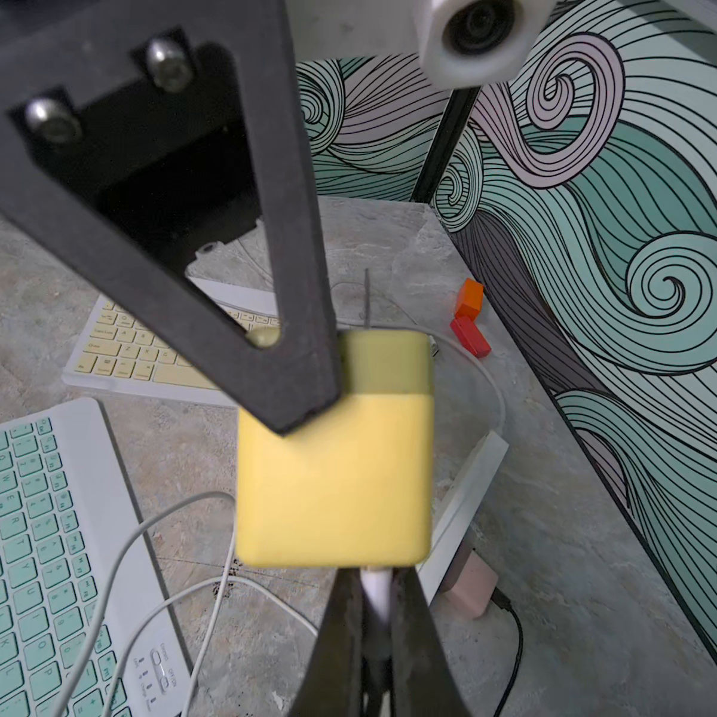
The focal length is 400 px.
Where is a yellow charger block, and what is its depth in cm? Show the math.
Position in the image: (336, 489)
Endpoints: (238, 447), (432, 449)
Span in the image = √((432 − 238)² + (449 − 447)²) = 194 px
True span ≈ 4.0 cm
Distance from the camera = focal length × true span ÷ span in the image = 400 × 4.0 ÷ 194 = 8.2 cm
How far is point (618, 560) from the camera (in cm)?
43.9
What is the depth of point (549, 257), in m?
0.59
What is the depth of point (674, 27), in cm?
43.2
